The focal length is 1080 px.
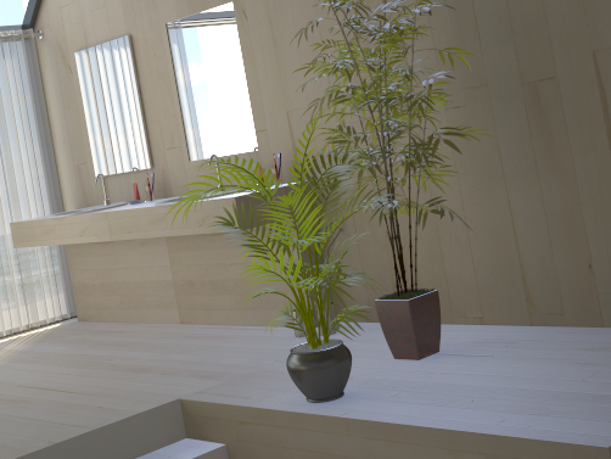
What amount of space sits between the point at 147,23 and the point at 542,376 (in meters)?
3.63

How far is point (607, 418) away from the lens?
11.5ft

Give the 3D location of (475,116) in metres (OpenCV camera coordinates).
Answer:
(0.79, -0.53, 5.01)

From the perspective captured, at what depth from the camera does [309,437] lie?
4179mm

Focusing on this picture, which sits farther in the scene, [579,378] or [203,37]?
[203,37]

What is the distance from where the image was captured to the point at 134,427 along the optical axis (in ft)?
15.0

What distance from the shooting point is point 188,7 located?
6345mm

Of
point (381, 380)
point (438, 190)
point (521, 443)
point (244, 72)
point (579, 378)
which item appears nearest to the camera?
point (521, 443)

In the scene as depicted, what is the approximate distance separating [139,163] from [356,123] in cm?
194

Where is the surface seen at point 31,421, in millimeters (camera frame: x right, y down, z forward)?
(-1202, 836, 4781)

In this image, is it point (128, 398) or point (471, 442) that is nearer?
point (471, 442)

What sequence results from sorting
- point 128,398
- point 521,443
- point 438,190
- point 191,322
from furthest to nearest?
point 191,322 > point 438,190 > point 128,398 > point 521,443

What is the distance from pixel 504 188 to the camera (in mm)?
4974

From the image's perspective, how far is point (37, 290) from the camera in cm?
751

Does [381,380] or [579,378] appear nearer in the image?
[579,378]

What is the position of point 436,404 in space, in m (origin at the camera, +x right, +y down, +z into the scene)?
(0.46, 0.62, 3.98)

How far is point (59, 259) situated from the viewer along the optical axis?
7605 mm

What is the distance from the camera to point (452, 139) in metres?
5.13

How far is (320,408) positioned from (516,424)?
0.86 meters

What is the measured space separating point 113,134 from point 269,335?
2020mm

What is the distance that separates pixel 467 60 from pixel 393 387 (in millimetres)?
1589

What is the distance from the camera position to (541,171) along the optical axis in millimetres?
4817

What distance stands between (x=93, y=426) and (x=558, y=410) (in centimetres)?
191
